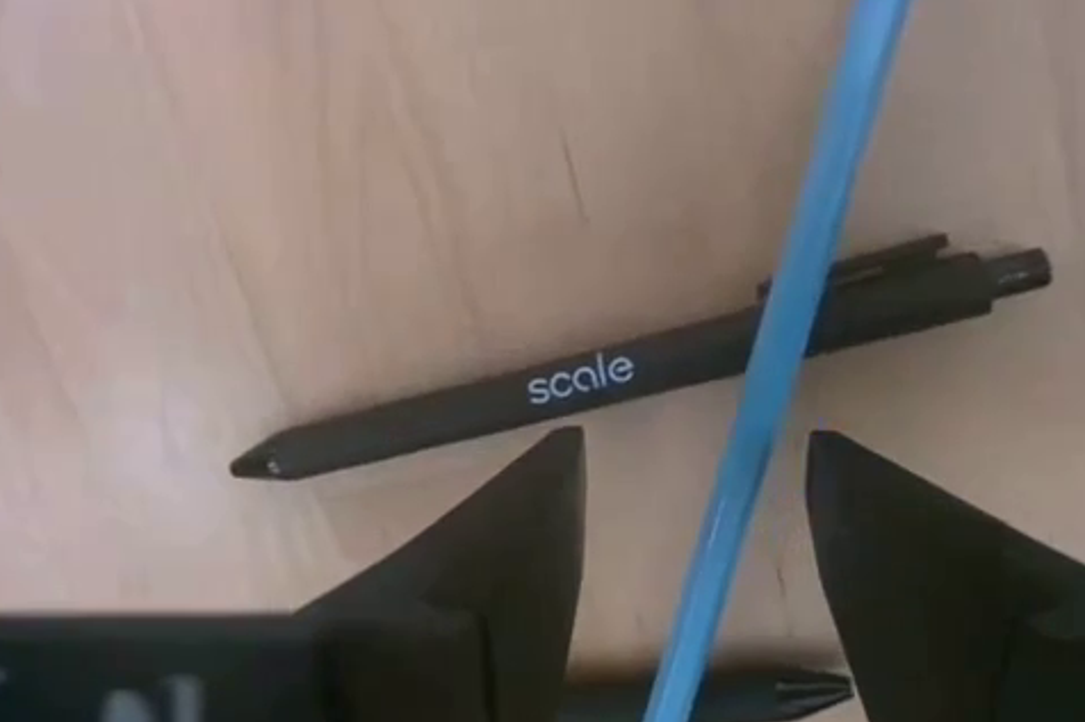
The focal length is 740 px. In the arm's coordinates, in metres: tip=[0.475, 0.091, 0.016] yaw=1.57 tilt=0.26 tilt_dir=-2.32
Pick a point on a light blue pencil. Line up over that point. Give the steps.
Light blue pencil: at (812, 215)
Where the gripper would land: (715, 431)
Error right in the image ≈ 0.015 m
Error up in the image ≈ 0.037 m
Image right, in the arm's axes = (cos(yaw), sin(yaw)) = (cos(1.57), sin(1.57)) = (0.001, 1.000)
Image up, in the arm's axes = (-sin(yaw), cos(yaw)) = (-1.000, 0.001)
Move = error right × image right + error up × image up = 0.015 × (0.001, 1.000) + 0.037 × (-1.000, 0.001) = (-0.037, 0.015) m
Goal = tip + move = (0.475, 0.091) + (-0.037, 0.015) = (0.438, 0.106) m
Length of the move = √((-0.037)² + 0.015²) = 0.040 m
Already lined up (within 0.02 m)? 0.040 ≥ 0.02, so no
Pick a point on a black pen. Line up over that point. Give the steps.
Black pen: at (589, 376)
Where the gripper would land: (715, 431)
Error right in the image ≈ -0.020 m
Error up in the image ≈ 0.011 m
Image right, in the arm's axes = (cos(yaw), sin(yaw)) = (cos(1.57), sin(1.57)) = (0.001, 1.000)
Image up, in the arm's axes = (-sin(yaw), cos(yaw)) = (-1.000, 0.001)
Move = error right × image right + error up × image up = -0.020 × (0.001, 1.000) + 0.011 × (-1.000, 0.001) = (-0.011, -0.020) m
Goal = tip + move = (0.475, 0.091) + (-0.011, -0.020) = (0.464, 0.071) m
Length of the move = √((-0.011)² + (-0.020)²) = 0.023 m
Already lined up (within 0.02 m)? 0.023 ≥ 0.02, so no
